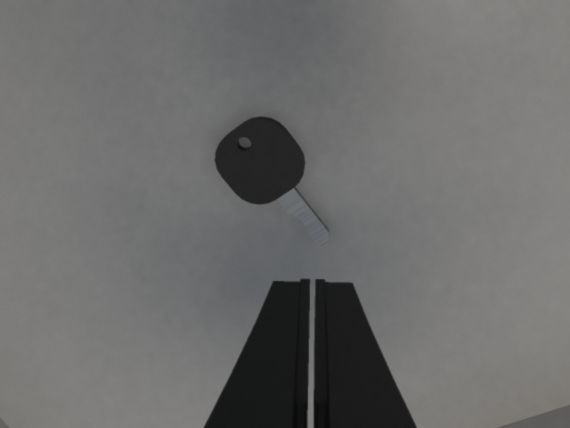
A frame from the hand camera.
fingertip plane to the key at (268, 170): 5.4 centimeters
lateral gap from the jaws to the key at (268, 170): left 1.3 centimeters
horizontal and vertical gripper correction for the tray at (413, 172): right 2.8 centimeters; up 1.0 centimeters
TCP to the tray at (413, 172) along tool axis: 5.5 centimeters
